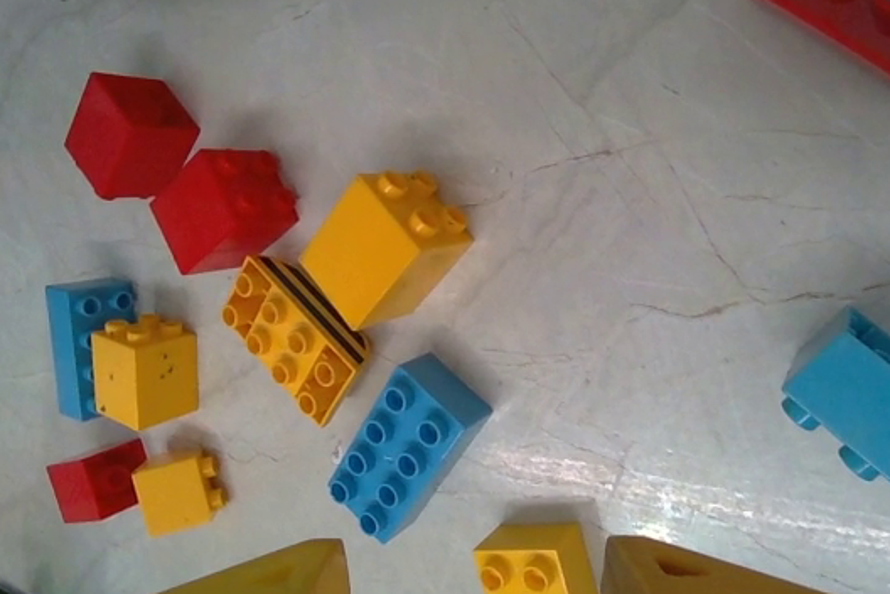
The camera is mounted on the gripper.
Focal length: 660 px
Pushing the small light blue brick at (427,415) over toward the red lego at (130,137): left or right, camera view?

left

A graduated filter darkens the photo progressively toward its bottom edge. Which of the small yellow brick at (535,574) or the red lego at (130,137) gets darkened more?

the small yellow brick

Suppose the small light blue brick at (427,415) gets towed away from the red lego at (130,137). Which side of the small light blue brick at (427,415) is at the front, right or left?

right

